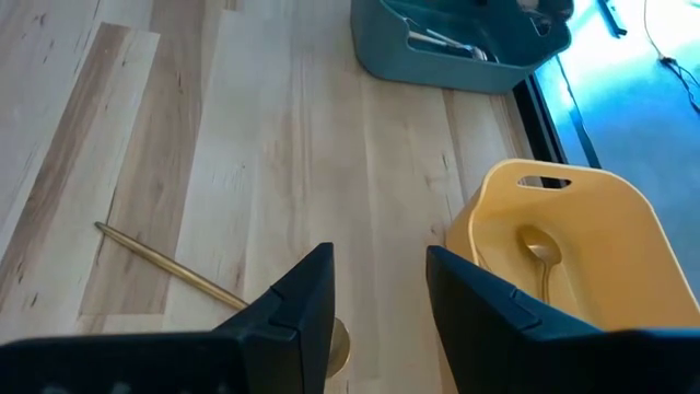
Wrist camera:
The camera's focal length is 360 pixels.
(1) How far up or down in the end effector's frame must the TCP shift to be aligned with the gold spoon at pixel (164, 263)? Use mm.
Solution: It's 60 millimetres down in the gripper's frame.
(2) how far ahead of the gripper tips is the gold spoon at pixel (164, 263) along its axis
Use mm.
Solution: The gold spoon at pixel (164, 263): 96 millimetres.
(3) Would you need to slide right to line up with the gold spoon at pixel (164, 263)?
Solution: No.
